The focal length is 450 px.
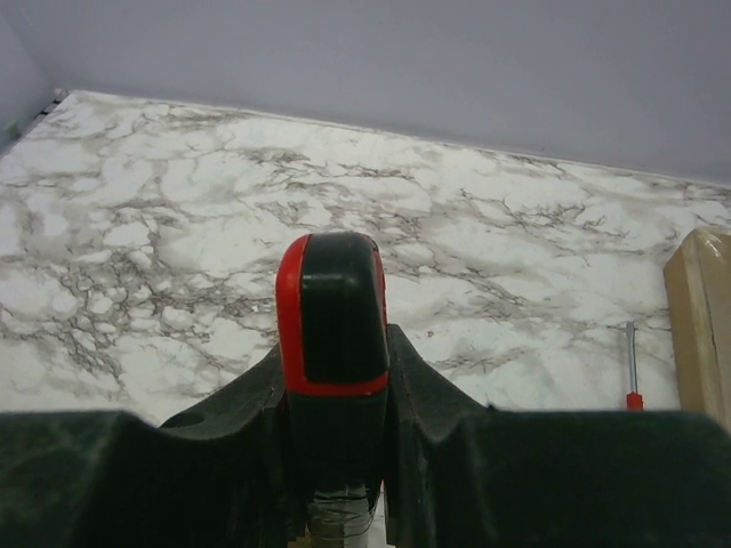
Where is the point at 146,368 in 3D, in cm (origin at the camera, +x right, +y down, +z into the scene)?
(-22.1, 9.1, 44.3)

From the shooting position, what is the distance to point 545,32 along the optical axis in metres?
0.475

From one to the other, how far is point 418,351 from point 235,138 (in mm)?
409

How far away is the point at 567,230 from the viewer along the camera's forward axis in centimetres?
51.8

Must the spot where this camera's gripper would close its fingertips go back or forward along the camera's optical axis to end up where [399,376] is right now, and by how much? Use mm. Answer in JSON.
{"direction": "back", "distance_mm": 53}

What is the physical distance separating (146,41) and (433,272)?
0.525 meters

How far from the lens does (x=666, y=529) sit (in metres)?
0.028

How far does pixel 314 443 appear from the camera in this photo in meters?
0.095

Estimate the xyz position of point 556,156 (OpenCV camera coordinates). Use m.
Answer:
(0.248, -0.159, 0.589)

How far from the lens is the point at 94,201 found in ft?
1.891

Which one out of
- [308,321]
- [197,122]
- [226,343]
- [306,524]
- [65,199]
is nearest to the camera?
[308,321]

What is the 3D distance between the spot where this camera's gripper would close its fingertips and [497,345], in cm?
32.4

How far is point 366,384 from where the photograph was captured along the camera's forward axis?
9.1cm

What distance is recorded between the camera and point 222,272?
1.654 feet

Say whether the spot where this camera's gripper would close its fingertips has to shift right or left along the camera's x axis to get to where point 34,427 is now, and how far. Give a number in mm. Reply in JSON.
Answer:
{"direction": "left", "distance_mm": 19}

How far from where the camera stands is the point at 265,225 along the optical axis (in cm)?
54.0

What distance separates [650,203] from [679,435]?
60.4cm

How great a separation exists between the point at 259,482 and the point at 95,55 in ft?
2.668

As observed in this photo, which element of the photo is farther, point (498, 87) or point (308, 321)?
point (498, 87)

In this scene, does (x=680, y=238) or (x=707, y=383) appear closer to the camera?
(x=707, y=383)

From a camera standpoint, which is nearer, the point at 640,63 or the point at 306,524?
the point at 306,524

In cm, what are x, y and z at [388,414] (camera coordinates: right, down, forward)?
(0.4, 3.0, 9.7)

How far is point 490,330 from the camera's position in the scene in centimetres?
45.1

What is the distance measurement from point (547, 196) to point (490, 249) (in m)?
0.114

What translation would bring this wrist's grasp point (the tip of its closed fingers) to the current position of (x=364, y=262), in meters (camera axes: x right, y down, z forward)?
(0.005, -0.022, -0.063)

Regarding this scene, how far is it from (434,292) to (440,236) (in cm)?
7.7

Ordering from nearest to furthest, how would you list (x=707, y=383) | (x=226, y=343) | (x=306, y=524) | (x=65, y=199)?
(x=306, y=524) < (x=707, y=383) < (x=226, y=343) < (x=65, y=199)
